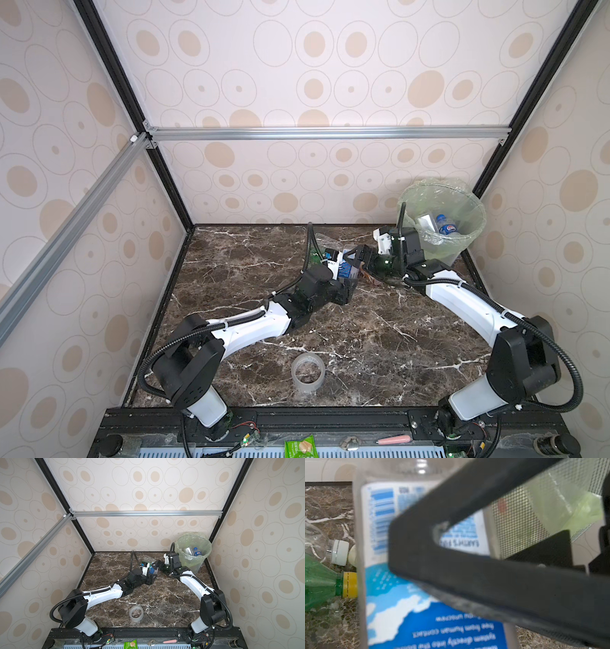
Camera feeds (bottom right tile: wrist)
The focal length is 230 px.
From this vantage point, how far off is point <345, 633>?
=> ~265 mm.
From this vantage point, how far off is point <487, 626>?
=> ~66 mm.
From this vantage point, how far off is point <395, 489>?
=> ~85 mm.
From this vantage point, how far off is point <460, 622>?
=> ~65 mm.
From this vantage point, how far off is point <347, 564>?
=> ~325 mm.
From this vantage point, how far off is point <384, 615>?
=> ~64 mm.
